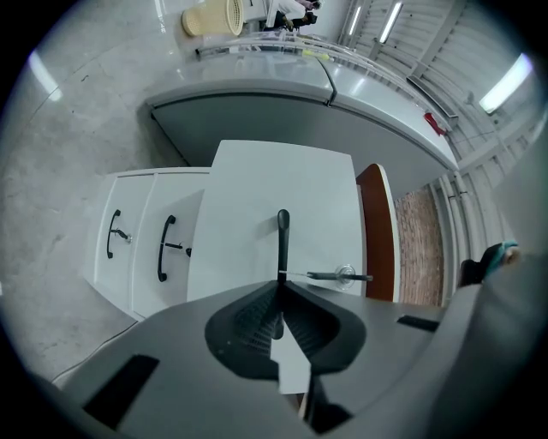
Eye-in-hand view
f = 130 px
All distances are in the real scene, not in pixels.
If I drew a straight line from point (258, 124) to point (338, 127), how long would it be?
They're about 29.3 cm apart.
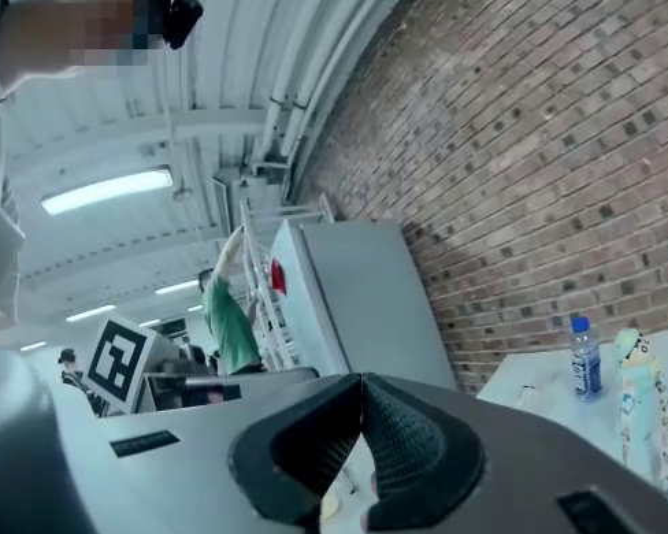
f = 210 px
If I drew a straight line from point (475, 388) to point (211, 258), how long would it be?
They're about 413.7 cm apart.
